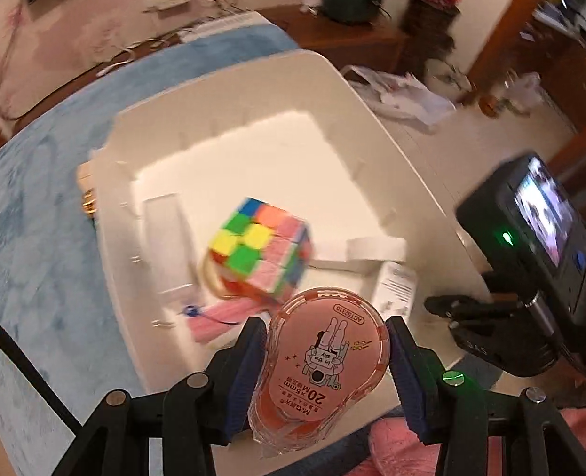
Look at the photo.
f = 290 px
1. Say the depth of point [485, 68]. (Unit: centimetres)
Around 107.1 centimetres.
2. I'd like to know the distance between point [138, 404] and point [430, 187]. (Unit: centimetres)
~122.0 centimetres
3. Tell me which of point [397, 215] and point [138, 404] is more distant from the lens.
Probably point [397, 215].
